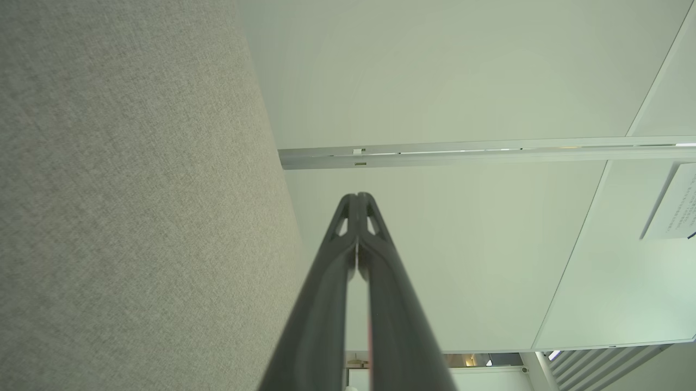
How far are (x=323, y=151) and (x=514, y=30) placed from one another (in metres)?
0.529

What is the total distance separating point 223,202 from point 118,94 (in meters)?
0.125

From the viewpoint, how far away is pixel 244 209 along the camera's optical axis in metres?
0.292

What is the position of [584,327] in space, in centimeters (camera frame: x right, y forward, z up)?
(97.1, 102.7, -57.5)

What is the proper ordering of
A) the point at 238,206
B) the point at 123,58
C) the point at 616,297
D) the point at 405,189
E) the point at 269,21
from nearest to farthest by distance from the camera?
the point at 123,58 < the point at 238,206 < the point at 269,21 < the point at 405,189 < the point at 616,297

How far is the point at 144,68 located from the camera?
0.166 metres

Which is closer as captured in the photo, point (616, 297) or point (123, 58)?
point (123, 58)

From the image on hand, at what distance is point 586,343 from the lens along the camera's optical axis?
1.078 metres

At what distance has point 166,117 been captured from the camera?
184mm

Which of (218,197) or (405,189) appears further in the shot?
(405,189)

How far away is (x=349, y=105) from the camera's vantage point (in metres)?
0.680

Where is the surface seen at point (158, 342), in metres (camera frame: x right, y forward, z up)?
(-0.129, 0.174, -0.107)

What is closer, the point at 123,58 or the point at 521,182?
the point at 123,58

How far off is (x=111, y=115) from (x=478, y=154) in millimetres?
741

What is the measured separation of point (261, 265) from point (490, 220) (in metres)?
0.734

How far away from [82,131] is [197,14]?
14.9 centimetres

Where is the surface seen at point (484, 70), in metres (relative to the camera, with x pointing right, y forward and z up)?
(0.316, 0.600, 0.269)

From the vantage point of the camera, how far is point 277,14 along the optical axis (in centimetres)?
57.9

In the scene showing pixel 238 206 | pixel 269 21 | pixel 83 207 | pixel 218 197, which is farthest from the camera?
pixel 269 21

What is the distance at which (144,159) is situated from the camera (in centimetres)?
16.6

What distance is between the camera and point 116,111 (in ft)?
0.482

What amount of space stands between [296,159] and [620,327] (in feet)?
4.779

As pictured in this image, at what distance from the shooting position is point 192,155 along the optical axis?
0.689 feet
